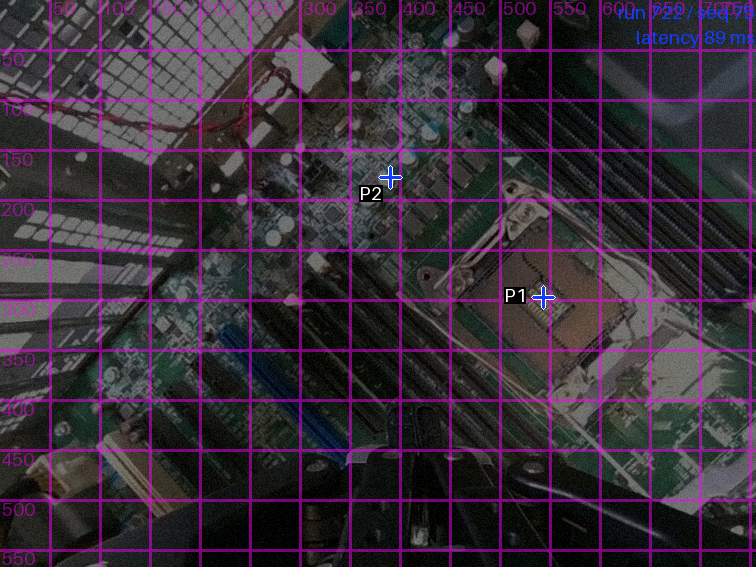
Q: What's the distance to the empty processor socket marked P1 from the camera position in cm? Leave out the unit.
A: 21.2
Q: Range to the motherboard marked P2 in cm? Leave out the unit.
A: 21.5
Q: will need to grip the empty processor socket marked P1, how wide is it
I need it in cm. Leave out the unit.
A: 5.7
